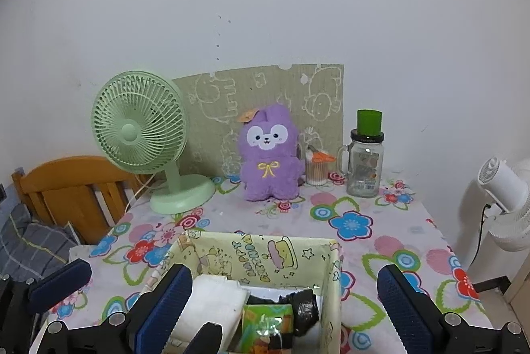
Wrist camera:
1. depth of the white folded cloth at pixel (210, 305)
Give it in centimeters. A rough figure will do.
24 cm
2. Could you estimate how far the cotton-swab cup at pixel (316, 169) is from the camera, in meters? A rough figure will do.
0.56 m
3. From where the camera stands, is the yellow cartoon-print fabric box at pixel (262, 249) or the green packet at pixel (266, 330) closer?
the green packet
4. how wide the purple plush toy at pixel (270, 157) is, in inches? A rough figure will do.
5 in
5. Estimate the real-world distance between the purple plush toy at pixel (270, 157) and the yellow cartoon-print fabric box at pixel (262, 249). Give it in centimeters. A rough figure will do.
27 cm
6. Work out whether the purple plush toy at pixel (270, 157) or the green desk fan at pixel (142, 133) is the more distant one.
the purple plush toy
